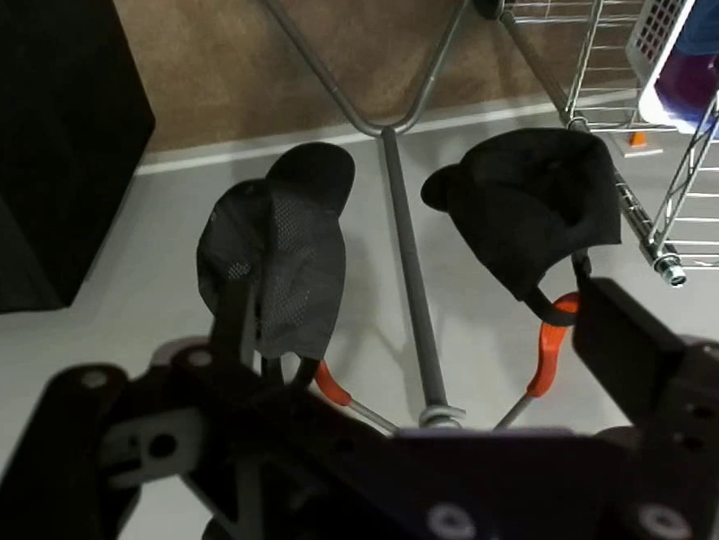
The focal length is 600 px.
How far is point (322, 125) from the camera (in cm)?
164.2
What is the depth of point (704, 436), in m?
0.09
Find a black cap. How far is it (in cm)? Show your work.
Location: (531, 199)
Endpoints: (467, 243), (610, 155)
Size in pixels = sqrt((610 - 467)^2 + (243 - 155)^2) = 168 px
Actual size ≈ 16.2 cm
Distance = focal length * actual size / size in pixels = 600 * 16.2 / 168 = 57.9 cm
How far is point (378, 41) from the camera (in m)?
1.49
